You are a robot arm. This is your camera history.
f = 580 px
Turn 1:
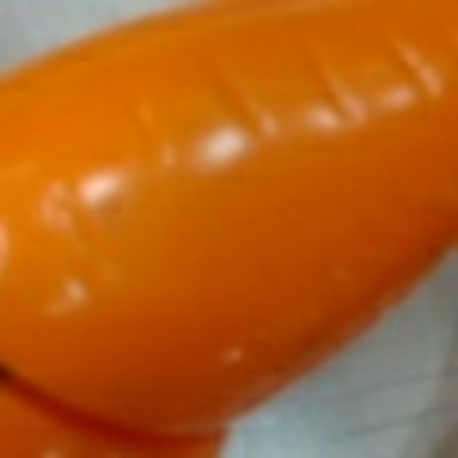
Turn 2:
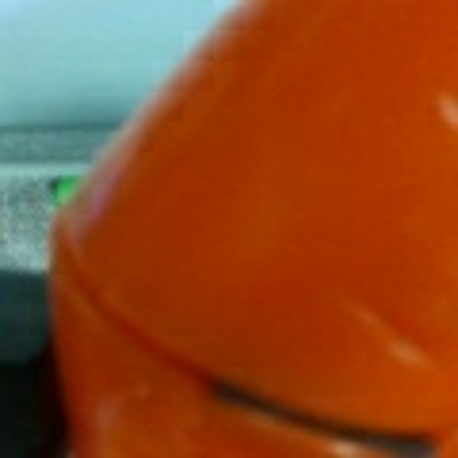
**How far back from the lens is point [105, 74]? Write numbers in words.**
twenty-seven centimetres

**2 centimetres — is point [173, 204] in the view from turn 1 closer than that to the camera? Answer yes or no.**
no

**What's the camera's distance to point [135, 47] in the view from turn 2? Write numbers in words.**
twenty-six centimetres

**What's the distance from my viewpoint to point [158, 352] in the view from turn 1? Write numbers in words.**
five centimetres

